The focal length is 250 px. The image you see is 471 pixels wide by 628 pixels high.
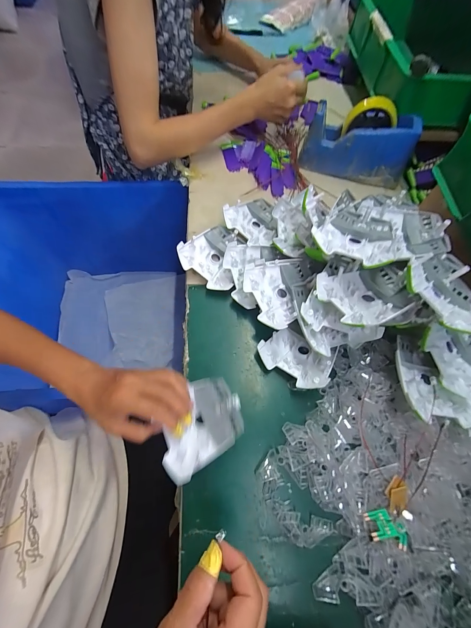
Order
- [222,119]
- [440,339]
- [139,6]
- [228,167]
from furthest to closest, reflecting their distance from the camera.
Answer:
[228,167], [222,119], [139,6], [440,339]

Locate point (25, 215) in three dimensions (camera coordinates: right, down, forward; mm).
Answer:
(-512, -235, 621)

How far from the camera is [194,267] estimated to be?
0.405 meters

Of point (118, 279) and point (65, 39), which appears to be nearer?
point (65, 39)

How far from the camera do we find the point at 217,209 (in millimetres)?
500

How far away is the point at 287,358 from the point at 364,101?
469 millimetres

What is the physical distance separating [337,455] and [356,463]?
0.074 feet

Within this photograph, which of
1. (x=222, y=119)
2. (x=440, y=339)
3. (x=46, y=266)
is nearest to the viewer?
(x=440, y=339)

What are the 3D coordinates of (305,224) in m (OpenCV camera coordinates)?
(0.115, -0.146, 0.426)

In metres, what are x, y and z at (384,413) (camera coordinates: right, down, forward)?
(0.185, 0.125, 0.307)

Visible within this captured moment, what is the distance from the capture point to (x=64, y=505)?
11.08 inches

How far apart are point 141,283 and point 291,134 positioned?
0.608 meters

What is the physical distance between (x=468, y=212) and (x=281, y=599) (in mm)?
536

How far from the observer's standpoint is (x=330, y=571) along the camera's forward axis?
0.864 feet

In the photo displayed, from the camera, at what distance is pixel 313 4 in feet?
2.650

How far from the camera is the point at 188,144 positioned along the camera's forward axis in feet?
1.652

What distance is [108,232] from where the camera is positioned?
0.718 meters

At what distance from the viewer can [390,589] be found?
10.12 inches

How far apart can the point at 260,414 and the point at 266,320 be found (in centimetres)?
12.9

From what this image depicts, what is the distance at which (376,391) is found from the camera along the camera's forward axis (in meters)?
0.324

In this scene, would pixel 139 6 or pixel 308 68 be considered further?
pixel 308 68

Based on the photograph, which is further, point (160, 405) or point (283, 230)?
point (283, 230)

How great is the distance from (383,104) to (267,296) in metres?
0.396
